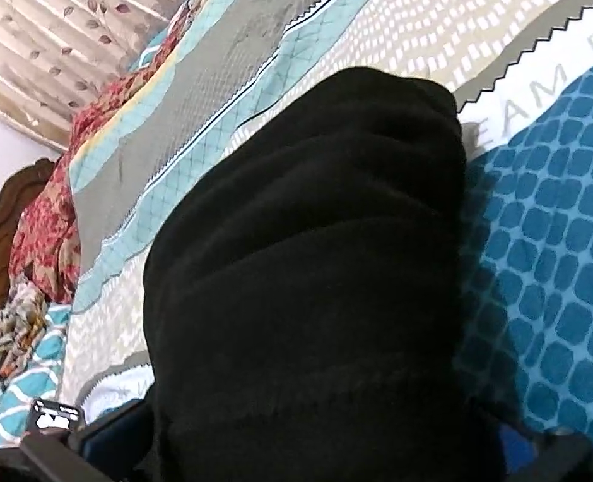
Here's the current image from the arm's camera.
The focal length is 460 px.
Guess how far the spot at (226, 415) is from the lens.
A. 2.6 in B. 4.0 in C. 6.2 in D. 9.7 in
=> B
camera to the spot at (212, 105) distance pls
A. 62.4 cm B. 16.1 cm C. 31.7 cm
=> A
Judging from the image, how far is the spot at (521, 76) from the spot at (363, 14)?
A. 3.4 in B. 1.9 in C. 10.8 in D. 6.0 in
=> C
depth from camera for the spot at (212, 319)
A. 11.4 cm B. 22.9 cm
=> A
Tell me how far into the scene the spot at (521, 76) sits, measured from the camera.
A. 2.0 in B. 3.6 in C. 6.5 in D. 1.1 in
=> C
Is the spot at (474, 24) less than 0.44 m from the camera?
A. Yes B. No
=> A
